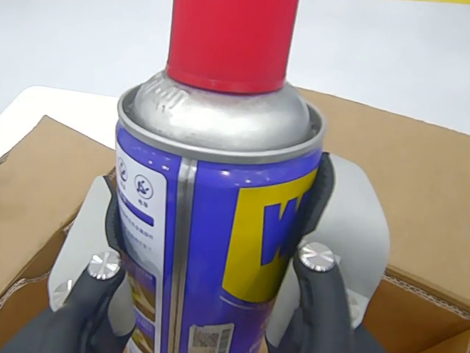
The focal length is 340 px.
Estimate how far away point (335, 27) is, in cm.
177.0
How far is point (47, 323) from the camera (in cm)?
7.8
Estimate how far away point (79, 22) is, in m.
2.256
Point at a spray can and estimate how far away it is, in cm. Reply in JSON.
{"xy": [218, 146], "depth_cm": 8.3}
